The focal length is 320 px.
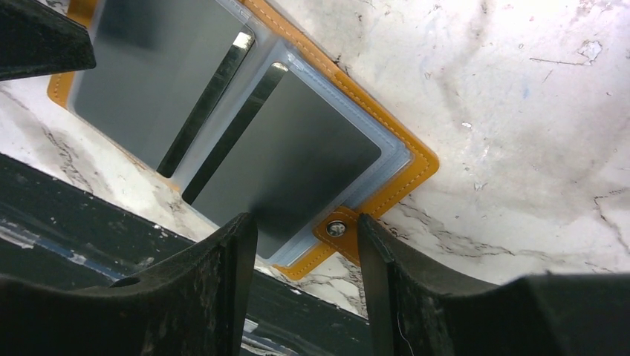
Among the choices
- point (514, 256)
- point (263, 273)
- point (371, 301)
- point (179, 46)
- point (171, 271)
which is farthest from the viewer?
point (263, 273)

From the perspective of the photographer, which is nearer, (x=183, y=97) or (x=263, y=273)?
(x=183, y=97)

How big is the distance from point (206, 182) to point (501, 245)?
5.63 inches

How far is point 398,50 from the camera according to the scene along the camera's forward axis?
118 millimetres

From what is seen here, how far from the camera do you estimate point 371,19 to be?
0.377 ft

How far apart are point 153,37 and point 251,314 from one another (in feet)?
0.56

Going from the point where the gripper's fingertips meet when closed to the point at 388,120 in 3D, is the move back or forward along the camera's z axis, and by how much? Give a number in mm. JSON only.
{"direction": "back", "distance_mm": 20}

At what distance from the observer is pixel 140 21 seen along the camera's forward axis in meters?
0.13

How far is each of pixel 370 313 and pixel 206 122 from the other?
0.10 meters

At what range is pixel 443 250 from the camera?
0.16 meters

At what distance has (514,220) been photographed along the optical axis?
0.14m

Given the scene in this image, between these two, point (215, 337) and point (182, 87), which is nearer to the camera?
point (215, 337)

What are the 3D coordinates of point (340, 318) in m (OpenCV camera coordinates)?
(0.014, 0.084, 0.195)

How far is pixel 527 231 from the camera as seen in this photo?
14.2 cm

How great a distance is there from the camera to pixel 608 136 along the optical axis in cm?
11.7

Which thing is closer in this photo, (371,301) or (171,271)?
(171,271)

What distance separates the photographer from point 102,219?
19.9cm

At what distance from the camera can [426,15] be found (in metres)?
0.11

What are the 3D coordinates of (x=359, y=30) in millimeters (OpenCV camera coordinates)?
(16, -55, 118)

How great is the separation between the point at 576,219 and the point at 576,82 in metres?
0.06

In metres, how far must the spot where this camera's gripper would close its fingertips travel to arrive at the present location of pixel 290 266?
0.04

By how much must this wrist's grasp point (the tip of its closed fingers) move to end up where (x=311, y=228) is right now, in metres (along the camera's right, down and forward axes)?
(0.002, 0.005, 0.010)

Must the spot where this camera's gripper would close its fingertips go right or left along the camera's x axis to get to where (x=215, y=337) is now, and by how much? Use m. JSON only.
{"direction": "left", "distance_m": 0.023}

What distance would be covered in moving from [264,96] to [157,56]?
0.156 ft

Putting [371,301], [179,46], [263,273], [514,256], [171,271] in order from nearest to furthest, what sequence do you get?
1. [171,271]
2. [371,301]
3. [179,46]
4. [514,256]
5. [263,273]

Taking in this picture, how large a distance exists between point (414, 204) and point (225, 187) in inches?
3.56

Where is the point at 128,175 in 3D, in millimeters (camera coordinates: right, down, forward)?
(-104, -3, 177)
